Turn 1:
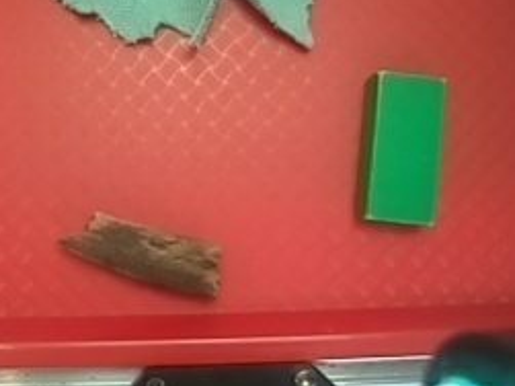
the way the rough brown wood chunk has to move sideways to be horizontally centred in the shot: right.
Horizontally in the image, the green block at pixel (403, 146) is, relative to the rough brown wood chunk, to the right.
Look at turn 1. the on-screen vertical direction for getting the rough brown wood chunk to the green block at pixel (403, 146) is up
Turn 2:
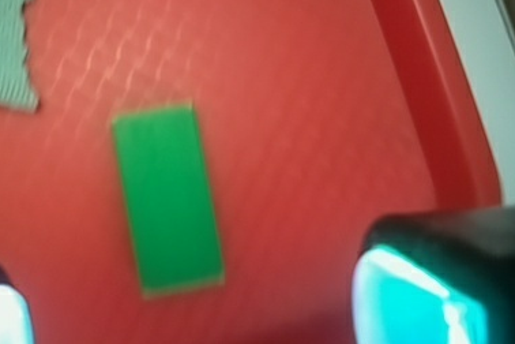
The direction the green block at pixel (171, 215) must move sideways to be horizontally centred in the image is right.
